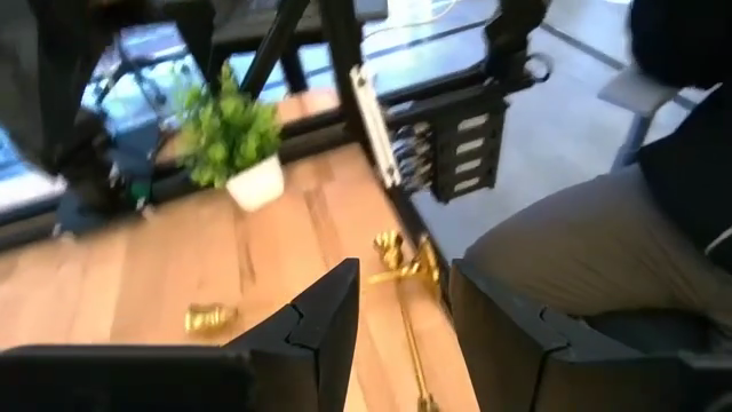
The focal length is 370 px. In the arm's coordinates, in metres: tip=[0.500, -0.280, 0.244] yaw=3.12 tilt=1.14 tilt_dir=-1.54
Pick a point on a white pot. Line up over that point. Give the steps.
White pot: pixel (255, 187)
Where the gripper would land: below the image
Gap right in the image ≈ -0.174 m
Gap up in the image ≈ 0.274 m
Image right, in the arm's axes = (cos(yaw), sin(yaw)) = (cos(3.12), sin(3.12)) = (-1.000, 0.022)
Image up, in the arm's axes = (-sin(yaw), cos(yaw)) = (-0.022, -1.000)
Move = gap right * image right + gap up * image up = -0.174 * (-1.000, 0.022) + 0.274 * (-0.022, -1.000) = (0.168, -0.278) m
Goal = tip + move = (0.500, -0.280) + (0.168, -0.278) = (0.668, -0.558) m
Distance to move = sqrt(0.168^2 + (-0.278)^2) = 0.325 m
Lined up already (within 0.02 m)? 0.325 >= 0.02, so no
